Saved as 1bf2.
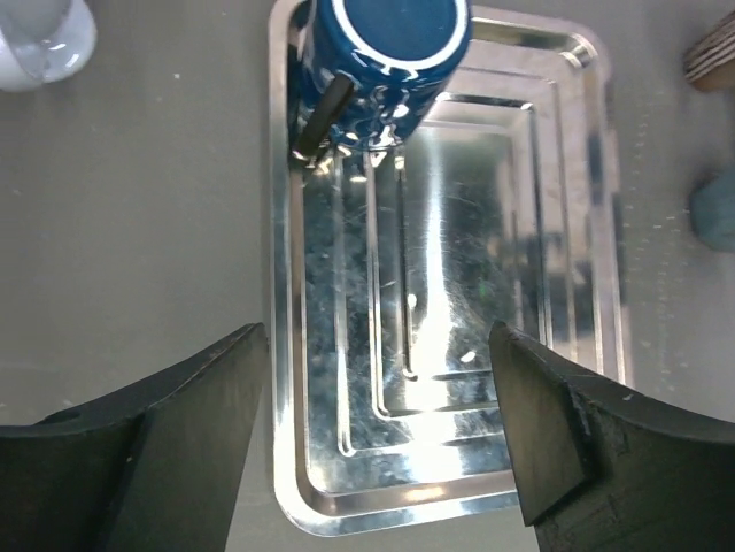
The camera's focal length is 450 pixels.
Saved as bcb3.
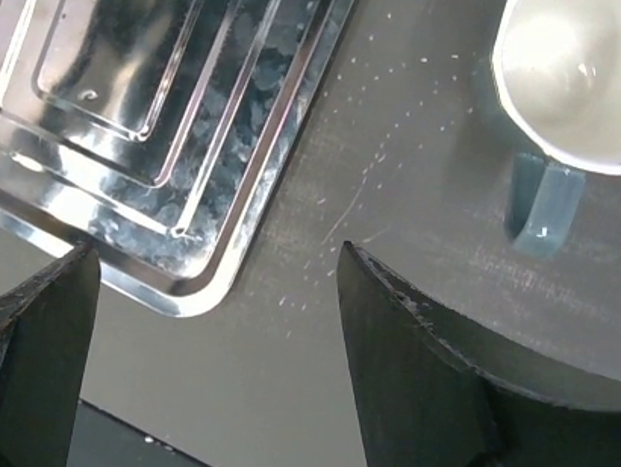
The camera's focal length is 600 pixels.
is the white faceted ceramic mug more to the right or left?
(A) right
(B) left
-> A
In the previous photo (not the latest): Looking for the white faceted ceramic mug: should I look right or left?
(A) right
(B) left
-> B
